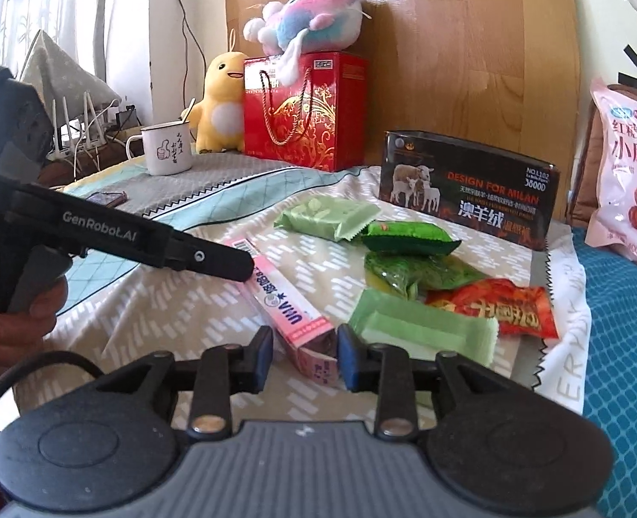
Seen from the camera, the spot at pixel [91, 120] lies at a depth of 649 millimeters.
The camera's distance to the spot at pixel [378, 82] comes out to 490 millimeters.
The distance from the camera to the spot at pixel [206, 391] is 67 millimeters.
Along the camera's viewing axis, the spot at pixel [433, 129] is 474 millimeters out.
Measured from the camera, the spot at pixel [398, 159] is 341 millimeters away.
